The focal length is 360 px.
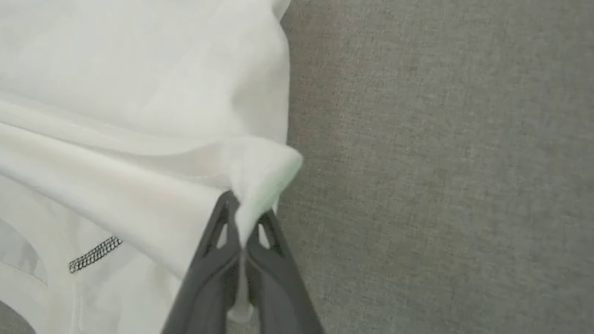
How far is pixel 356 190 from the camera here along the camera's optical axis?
0.181m

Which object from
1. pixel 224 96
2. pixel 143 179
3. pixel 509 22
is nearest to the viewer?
pixel 143 179

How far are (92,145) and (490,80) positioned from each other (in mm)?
189

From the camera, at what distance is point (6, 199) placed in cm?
20.7

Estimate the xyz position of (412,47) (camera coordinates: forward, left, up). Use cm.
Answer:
(20.2, -6.2, 6.5)

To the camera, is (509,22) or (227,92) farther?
(509,22)

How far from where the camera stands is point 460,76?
192mm

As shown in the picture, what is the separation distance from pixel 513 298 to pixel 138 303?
6.61 inches

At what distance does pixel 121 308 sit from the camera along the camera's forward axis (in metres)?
0.175

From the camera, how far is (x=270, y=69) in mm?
170

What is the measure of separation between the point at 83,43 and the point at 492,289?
9.84 inches

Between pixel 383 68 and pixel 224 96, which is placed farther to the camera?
pixel 383 68

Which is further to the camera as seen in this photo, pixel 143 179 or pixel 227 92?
pixel 227 92

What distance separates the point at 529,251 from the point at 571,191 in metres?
0.032

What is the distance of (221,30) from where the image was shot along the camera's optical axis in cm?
18.2

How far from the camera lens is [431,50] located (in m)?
0.199

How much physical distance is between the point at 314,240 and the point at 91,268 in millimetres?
121

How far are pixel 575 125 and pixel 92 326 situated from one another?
250mm

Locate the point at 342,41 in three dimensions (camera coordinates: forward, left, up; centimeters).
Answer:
(21.1, -2.6, 7.2)

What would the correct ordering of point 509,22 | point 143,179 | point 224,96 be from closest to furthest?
point 143,179
point 224,96
point 509,22

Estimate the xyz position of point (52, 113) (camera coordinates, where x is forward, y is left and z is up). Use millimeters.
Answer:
(155, 115, 25)

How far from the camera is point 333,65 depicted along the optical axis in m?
0.205

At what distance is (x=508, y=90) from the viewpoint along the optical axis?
0.186 m
